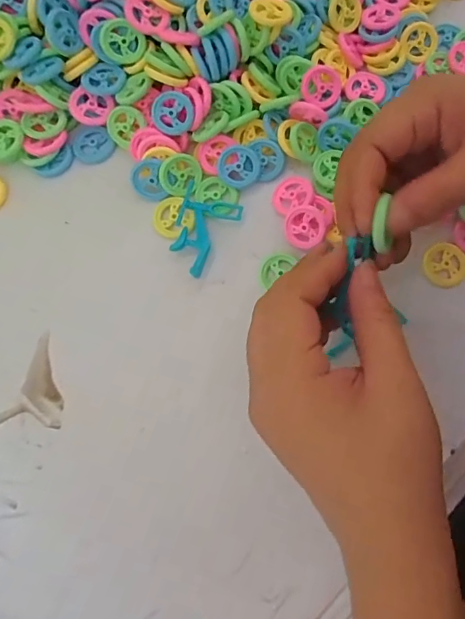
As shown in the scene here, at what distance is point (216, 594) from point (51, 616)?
0.293 ft

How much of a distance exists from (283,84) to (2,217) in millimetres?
222

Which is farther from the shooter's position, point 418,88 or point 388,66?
point 388,66

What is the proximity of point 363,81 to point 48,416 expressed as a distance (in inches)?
12.12

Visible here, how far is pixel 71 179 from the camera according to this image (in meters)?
0.351

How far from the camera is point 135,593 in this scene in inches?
12.17

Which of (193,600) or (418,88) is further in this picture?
(193,600)

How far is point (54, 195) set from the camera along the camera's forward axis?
0.354 metres

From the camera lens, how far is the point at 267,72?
0.317 metres

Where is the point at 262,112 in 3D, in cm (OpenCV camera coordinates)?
(2.3, -14.7, 31.4)

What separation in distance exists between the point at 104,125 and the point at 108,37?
2.42 inches

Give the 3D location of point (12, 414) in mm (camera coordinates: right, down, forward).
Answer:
(-129, 55, 337)

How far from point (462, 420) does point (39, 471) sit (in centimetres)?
52.8

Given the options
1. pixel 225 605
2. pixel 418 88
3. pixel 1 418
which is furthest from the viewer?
pixel 1 418

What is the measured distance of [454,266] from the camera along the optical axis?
11.27 inches

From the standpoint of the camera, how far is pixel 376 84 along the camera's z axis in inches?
11.92

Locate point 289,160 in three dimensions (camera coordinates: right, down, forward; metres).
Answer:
(0.042, -0.111, 0.312)

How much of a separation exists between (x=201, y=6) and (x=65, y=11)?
95 mm

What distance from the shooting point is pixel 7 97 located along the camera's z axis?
1.167 feet

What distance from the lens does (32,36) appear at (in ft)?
1.082

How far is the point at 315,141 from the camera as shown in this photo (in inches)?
12.21

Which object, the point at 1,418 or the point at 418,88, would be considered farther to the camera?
the point at 1,418

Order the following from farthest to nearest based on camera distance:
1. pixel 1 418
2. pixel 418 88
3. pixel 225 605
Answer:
pixel 1 418, pixel 225 605, pixel 418 88
